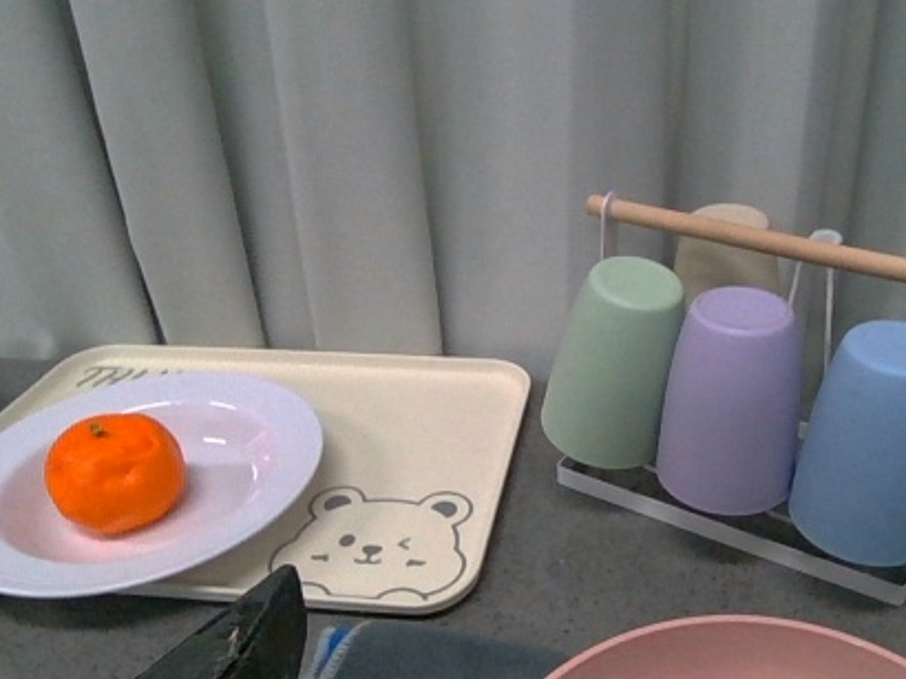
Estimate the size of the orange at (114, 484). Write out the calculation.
True size ≈ 7.1 cm
Endpoints: (114, 414), (114, 534)
Size in the image = 534 - 414 = 120 px
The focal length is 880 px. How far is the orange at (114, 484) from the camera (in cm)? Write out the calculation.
Distance = focal length × true size / size in the image = 880 × 7.1 / 120 = 52.1 cm
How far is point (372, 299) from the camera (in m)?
0.68
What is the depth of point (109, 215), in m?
0.66
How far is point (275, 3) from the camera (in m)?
0.54
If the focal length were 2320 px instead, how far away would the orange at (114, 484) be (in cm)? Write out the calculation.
Distance = focal length × true size / size in the image = 2320 × 7.1 / 120 = 137.3 cm
